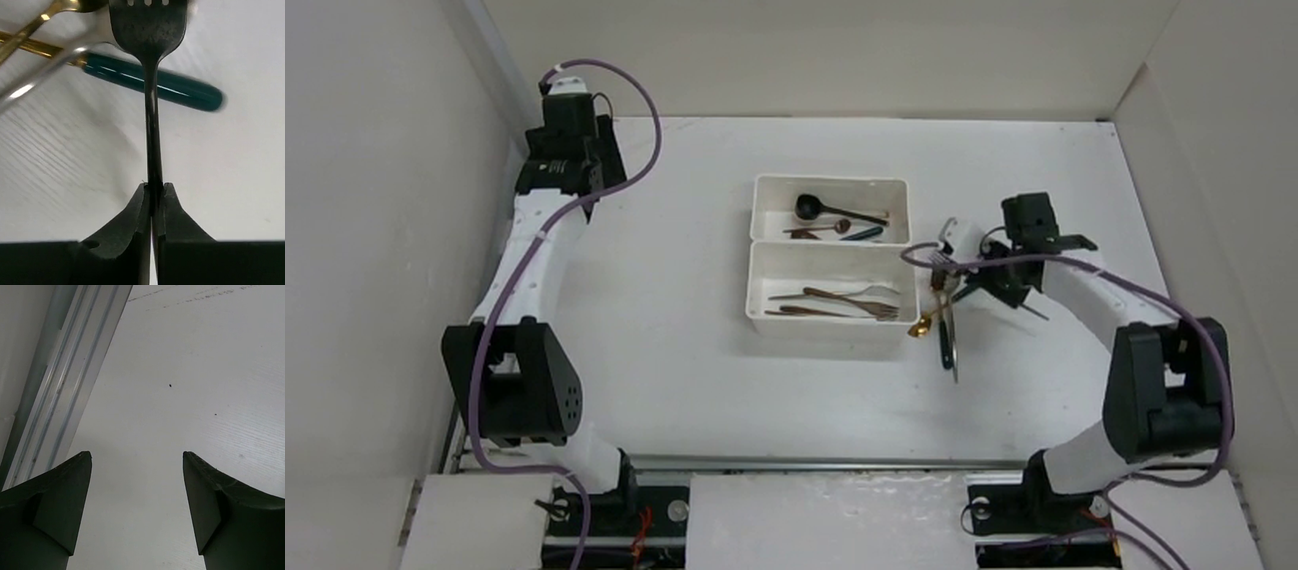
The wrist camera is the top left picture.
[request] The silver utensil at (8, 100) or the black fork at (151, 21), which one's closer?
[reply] The black fork, by the look of it.
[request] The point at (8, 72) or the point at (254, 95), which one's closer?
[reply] The point at (8, 72), by the look of it.
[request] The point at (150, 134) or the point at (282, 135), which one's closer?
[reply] The point at (150, 134), by the look of it.
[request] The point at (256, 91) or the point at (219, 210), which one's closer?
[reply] The point at (256, 91), by the look of it.
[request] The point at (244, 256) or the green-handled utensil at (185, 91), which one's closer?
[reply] The point at (244, 256), by the look of it.
